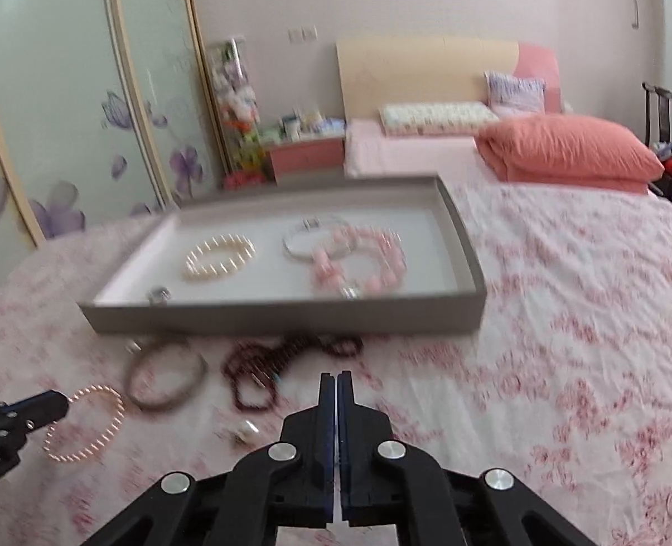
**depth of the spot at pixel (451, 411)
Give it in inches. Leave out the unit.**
6.6

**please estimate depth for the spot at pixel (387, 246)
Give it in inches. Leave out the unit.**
11.1

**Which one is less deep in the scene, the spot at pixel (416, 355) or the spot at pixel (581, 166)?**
spot at pixel (416, 355)

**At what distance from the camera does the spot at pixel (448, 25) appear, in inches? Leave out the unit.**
66.6

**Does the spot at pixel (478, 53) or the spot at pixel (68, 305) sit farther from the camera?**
spot at pixel (478, 53)

